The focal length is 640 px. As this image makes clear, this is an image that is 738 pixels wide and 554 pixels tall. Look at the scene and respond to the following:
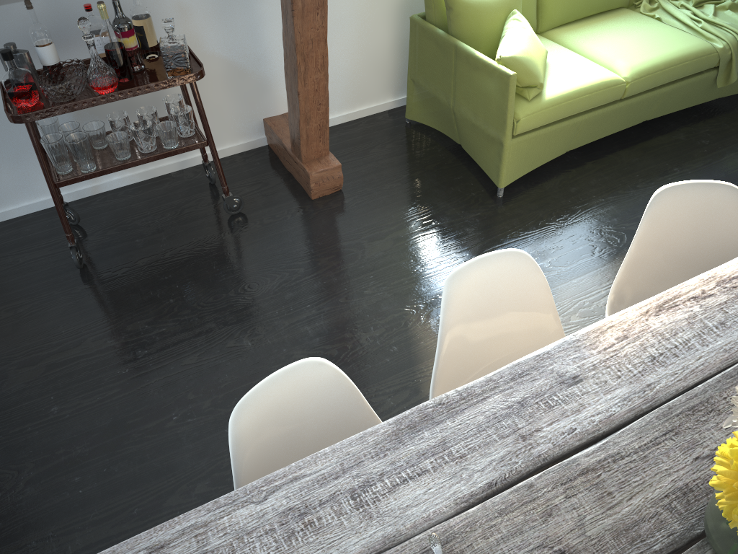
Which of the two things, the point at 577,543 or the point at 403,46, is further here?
the point at 403,46

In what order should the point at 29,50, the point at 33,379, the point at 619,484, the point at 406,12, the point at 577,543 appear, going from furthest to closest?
the point at 406,12
the point at 29,50
the point at 33,379
the point at 619,484
the point at 577,543

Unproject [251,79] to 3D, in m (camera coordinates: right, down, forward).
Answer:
(-0.61, -1.02, 3.29)

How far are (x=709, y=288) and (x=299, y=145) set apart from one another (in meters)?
2.04

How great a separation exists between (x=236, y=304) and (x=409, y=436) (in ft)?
5.09

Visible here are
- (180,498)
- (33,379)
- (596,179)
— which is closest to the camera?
(180,498)

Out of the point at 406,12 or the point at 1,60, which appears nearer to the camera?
the point at 1,60

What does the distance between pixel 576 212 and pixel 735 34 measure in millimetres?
1386

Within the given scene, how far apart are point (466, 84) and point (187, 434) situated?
79.0 inches

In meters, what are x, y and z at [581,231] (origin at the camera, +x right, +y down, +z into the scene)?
(0.96, -0.20, 2.88)

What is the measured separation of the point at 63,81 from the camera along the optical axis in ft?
7.85

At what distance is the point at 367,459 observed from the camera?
1180mm

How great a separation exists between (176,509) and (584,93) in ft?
8.08

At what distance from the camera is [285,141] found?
129 inches

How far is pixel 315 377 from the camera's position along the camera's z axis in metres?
1.35

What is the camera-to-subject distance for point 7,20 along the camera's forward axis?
104 inches

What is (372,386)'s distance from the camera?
2283 millimetres

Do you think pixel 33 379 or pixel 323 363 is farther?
pixel 33 379

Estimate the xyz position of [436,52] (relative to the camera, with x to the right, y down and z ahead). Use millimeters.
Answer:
(334, -1114, 3172)

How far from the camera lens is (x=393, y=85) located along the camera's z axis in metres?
3.72

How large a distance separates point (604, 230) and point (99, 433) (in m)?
2.23

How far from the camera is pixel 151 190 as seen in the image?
327 cm

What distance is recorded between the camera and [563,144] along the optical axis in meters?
3.17
